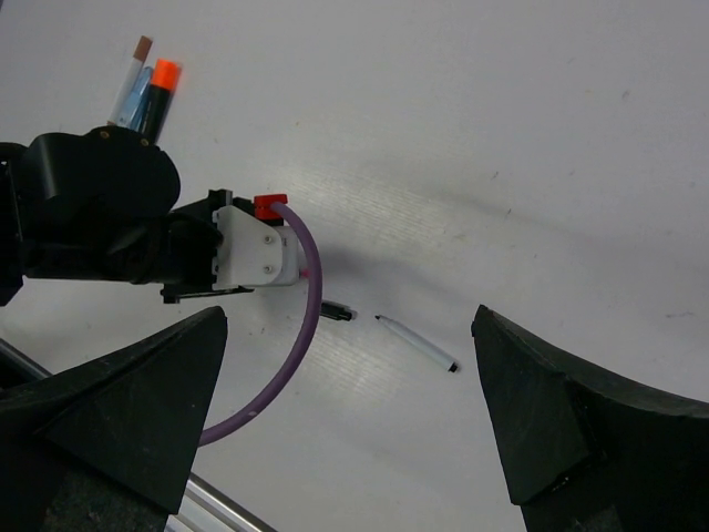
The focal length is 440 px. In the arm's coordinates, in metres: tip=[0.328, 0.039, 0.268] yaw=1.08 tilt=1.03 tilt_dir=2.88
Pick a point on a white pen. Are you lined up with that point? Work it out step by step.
White pen: at (419, 343)
Going straight down, the gripper lands at: (463, 314)
Error right in the picture ~ -0.040 m
Error up in the picture ~ -0.026 m
Picture right, in the arm's axes = (cos(yaw), sin(yaw)) = (cos(1.08), sin(1.08)) = (0.471, 0.882)
Picture up, in the arm's axes = (-sin(yaw), cos(yaw)) = (-0.882, 0.471)
Move = error right * picture right + error up * picture up = -0.040 * (0.471, 0.882) + (-0.026) * (-0.882, 0.471) = (0.004, -0.048) m
New position = tip + move = (0.328, 0.039) + (0.004, -0.048) = (0.332, -0.009) m
Length of the move = sqrt(0.004**2 + (-0.048)**2) = 0.048 m
Lined up (within 0.02 m)? 0.048 >= 0.02, so no
